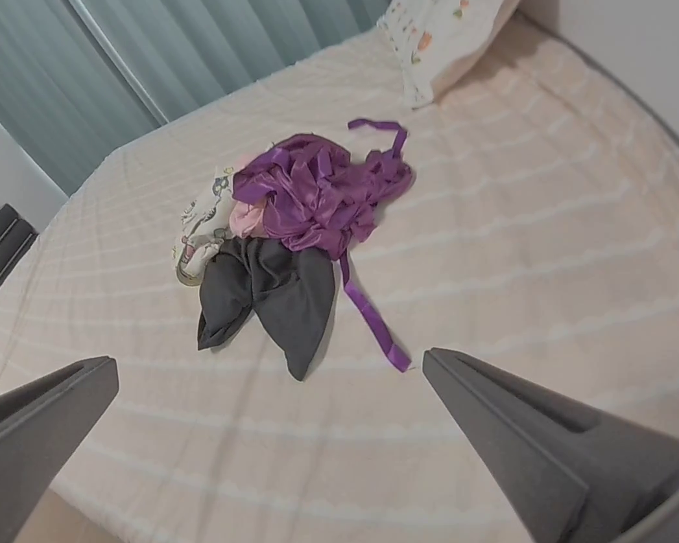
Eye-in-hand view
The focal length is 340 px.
camera range to the spot at (19, 115)	164 cm.
the spot at (150, 448) z-depth	40 cm.
the spot at (28, 295) distance to camera	85 cm.
estimated depth of the spot at (49, 274)	87 cm.
